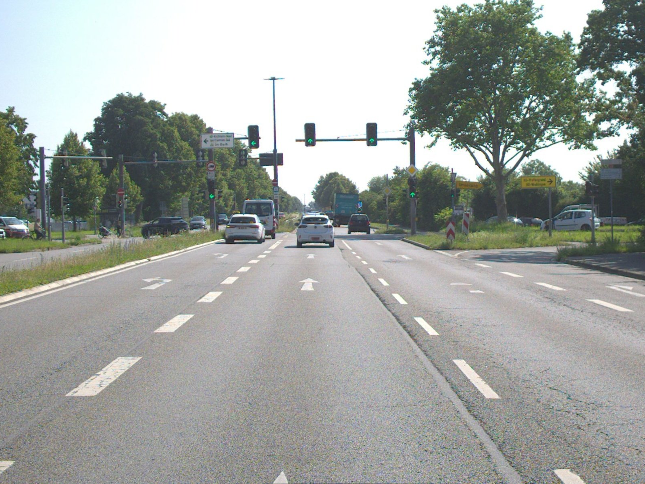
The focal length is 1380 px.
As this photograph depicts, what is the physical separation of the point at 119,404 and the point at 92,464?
257 centimetres

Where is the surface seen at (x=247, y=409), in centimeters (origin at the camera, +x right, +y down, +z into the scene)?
(-58, 129, 1078)

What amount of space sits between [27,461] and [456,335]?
9.57 m

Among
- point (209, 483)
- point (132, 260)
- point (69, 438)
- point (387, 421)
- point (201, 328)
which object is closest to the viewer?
point (209, 483)

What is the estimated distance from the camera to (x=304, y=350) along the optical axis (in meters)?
15.2

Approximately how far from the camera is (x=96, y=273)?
104ft

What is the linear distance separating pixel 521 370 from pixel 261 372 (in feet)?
8.35

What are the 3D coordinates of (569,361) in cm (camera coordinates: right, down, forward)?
(262, 125, 1461)

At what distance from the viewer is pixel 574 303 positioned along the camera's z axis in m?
24.1

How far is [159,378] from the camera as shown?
1264 cm

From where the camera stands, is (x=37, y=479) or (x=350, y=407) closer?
(x=37, y=479)

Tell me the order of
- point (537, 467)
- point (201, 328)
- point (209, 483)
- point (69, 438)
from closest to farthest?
point (209, 483) < point (537, 467) < point (69, 438) < point (201, 328)

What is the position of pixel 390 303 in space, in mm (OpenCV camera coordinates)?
(1136, 1019, 23082)

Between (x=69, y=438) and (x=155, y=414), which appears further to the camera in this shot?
(x=155, y=414)

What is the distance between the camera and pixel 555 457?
875 centimetres

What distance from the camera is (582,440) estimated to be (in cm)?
941

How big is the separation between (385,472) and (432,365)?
225 inches

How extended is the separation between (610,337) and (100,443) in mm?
9777

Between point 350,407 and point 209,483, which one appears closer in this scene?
point 209,483

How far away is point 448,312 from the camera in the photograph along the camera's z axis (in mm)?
21250

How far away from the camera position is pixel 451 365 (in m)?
13.9

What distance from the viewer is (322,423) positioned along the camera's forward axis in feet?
33.2

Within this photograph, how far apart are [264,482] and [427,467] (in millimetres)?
996
